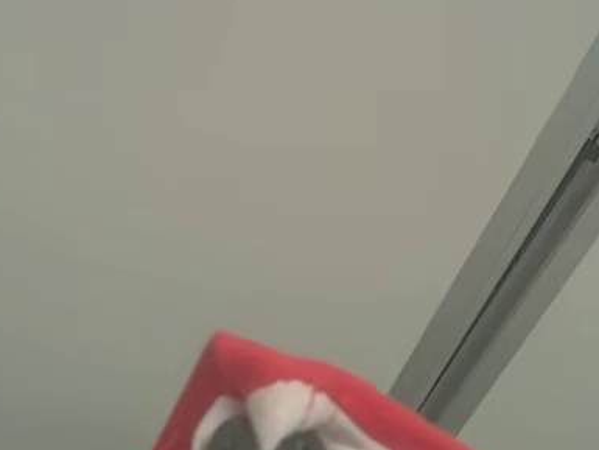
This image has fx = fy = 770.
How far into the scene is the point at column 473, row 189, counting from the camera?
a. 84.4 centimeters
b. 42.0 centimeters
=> b
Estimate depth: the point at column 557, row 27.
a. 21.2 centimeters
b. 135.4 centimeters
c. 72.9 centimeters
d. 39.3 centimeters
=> d
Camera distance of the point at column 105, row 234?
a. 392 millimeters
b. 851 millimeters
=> a
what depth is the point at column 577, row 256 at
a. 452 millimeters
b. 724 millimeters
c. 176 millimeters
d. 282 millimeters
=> a
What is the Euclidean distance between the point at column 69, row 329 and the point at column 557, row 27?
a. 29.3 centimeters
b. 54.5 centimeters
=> a
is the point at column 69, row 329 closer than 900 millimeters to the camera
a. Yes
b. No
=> a
